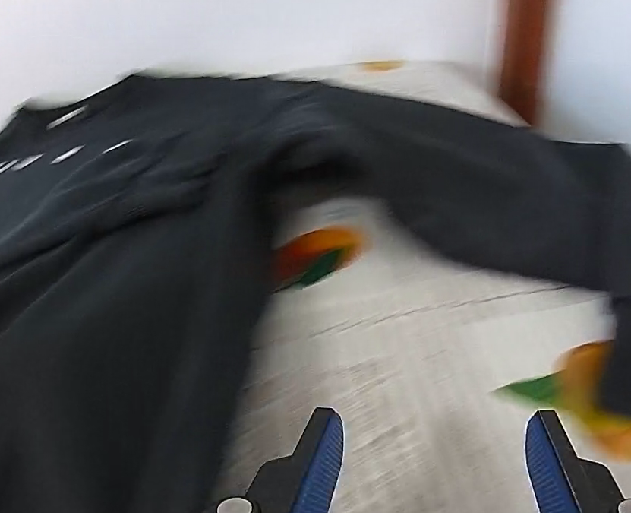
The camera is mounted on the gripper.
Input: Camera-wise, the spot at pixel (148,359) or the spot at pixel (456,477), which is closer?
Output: The spot at pixel (456,477)
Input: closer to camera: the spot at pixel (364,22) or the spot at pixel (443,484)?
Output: The spot at pixel (443,484)
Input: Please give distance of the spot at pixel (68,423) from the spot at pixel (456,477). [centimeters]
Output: 16.2 cm
